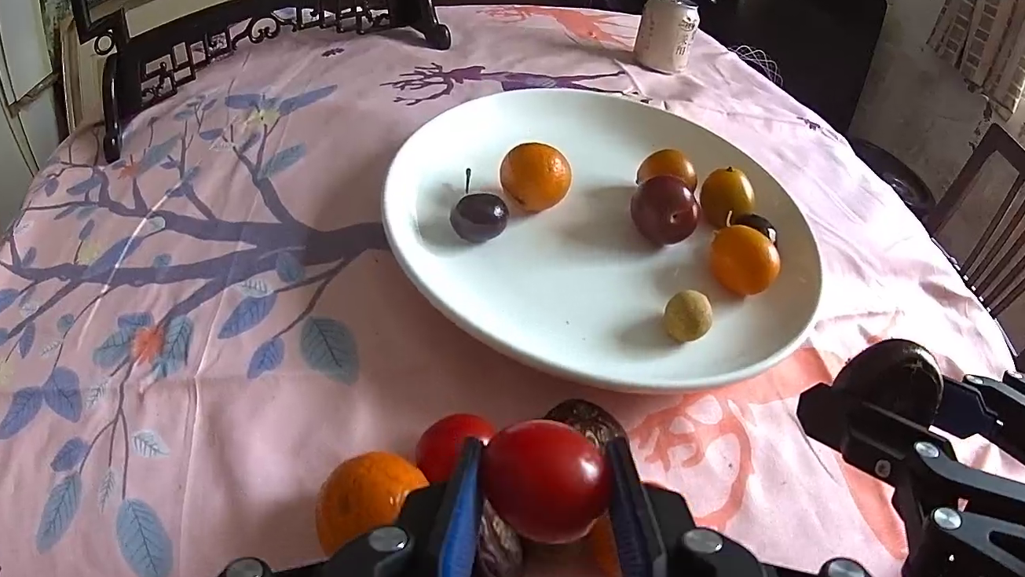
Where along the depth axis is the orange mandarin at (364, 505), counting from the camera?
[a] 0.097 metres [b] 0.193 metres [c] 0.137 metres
c
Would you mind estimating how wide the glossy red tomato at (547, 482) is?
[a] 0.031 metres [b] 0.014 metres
a
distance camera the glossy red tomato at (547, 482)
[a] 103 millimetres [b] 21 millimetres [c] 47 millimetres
a
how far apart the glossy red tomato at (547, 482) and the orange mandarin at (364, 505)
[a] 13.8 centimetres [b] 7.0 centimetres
b
